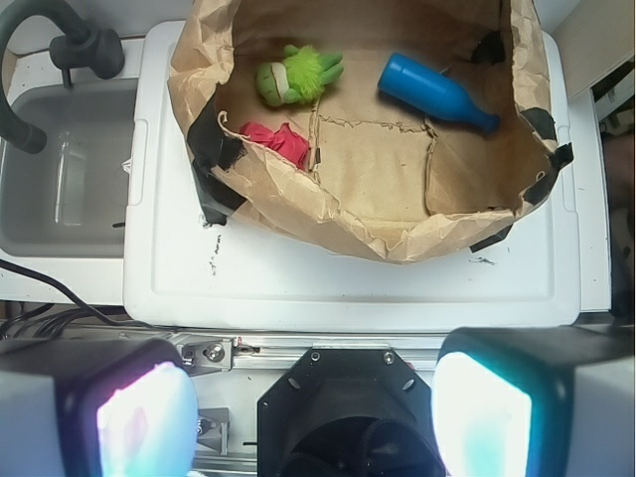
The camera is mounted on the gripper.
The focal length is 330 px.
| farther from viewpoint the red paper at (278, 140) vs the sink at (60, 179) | The sink. |
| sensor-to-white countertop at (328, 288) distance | 285 mm. |
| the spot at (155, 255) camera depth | 294 mm. |
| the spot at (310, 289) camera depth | 285 mm. |
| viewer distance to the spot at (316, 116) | 297 mm. |
